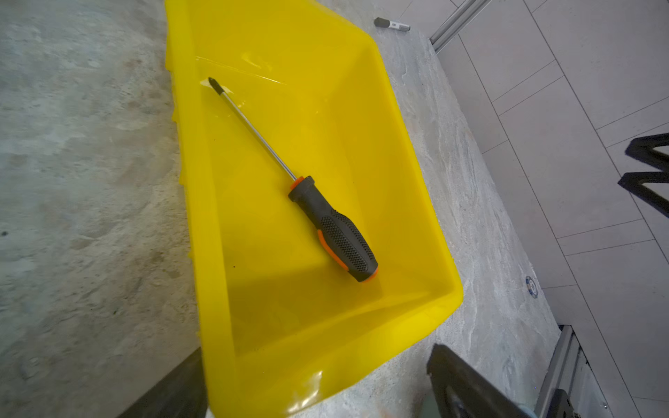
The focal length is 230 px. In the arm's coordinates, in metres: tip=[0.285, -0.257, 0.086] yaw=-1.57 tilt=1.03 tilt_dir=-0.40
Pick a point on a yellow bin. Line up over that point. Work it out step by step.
Yellow bin: at (298, 328)
Where the gripper would land: (260, 346)
Offset right in the image ≈ 0.027 m
Offset up in the image ≈ 0.010 m
Image right, in the arm's axes = (cos(yaw), sin(yaw)) = (cos(-1.57), sin(-1.57)) = (0.001, -1.000)
Image up, in the arm's axes = (-sin(yaw), cos(yaw)) = (1.000, 0.001)
Move = offset right × image right + offset up × image up = 0.027 × (0.001, -1.000) + 0.010 × (1.000, 0.001) = (0.010, -0.027) m
Goal = tip + move = (0.285, -0.257) + (0.010, -0.027) = (0.295, -0.284) m
Distance to move = √(0.010² + (-0.027)²) = 0.029 m
Lined up already (within 0.02 m)? 0.029 ≥ 0.02, so no
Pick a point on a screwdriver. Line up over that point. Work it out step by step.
Screwdriver: at (340, 237)
Where the gripper would land: (260, 346)
Offset right in the image ≈ 0.050 m
Offset up in the image ≈ 0.072 m
Image right, in the arm's axes = (cos(yaw), sin(yaw)) = (cos(-1.57), sin(-1.57)) = (0.001, -1.000)
Image up, in the arm's axes = (-sin(yaw), cos(yaw)) = (1.000, 0.001)
Move = offset right × image right + offset up × image up = 0.050 × (0.001, -1.000) + 0.072 × (1.000, 0.001) = (0.072, -0.050) m
Goal = tip + move = (0.285, -0.257) + (0.072, -0.050) = (0.357, -0.307) m
Distance to move = √(0.072² + (-0.050)²) = 0.088 m
Lined up already (within 0.02 m)? 0.088 ≥ 0.02, so no
